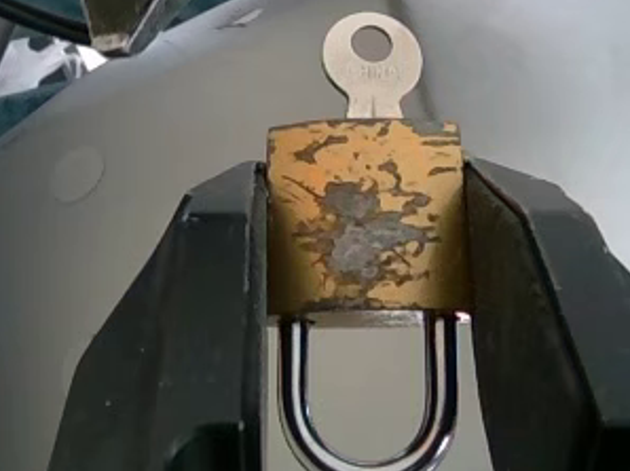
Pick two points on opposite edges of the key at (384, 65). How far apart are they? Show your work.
Physical span ≈ 1.4 cm
Endpoints: (324, 65), (421, 65)
Span in the image = 421 - 324 = 97 px
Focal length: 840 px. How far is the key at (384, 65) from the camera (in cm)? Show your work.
Distance = focal length × physical span / span in the image = 840 × 1.4 / 97 = 12.1 cm
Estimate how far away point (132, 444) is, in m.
0.06
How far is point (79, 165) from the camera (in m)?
0.23
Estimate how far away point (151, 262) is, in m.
0.08
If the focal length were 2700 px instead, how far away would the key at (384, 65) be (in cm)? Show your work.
Distance = focal length × physical span / span in the image = 2700 × 1.4 / 97 = 39.0 cm
